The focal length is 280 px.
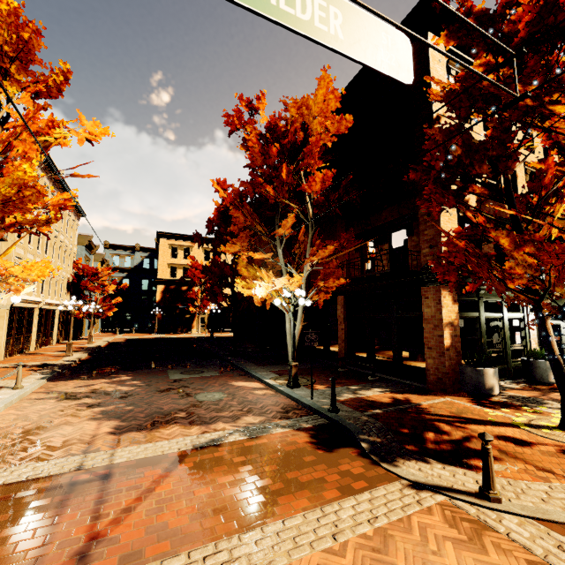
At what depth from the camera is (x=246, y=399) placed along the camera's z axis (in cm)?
890

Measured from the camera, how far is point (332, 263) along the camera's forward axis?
11.6 meters

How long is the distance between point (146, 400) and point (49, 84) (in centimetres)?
981

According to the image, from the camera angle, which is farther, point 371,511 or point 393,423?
point 393,423

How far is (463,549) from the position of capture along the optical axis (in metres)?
3.18

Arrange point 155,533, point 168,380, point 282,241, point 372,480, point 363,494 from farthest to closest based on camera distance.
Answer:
1. point 282,241
2. point 168,380
3. point 372,480
4. point 363,494
5. point 155,533

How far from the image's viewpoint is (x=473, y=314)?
1023cm

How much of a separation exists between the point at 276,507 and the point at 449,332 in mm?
7997

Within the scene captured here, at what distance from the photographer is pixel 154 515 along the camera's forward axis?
3705 mm

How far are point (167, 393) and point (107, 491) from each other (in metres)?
5.59

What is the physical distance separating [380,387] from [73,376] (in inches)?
500

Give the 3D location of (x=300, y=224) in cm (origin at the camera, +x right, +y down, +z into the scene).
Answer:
(123, -393, 1920)

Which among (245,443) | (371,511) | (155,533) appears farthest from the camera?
(245,443)

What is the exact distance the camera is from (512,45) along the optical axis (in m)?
5.97

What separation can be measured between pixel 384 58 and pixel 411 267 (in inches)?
356

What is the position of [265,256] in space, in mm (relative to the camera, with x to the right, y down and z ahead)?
(-678, -1026, 11125)

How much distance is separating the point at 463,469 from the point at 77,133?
544 inches

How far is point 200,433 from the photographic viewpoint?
629cm

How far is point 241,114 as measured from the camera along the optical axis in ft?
38.6

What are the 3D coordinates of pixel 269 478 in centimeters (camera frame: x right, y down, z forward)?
(-21, 315, 454)

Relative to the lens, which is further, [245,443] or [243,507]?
[245,443]

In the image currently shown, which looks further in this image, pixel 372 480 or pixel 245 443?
pixel 245 443

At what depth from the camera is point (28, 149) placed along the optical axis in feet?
23.2
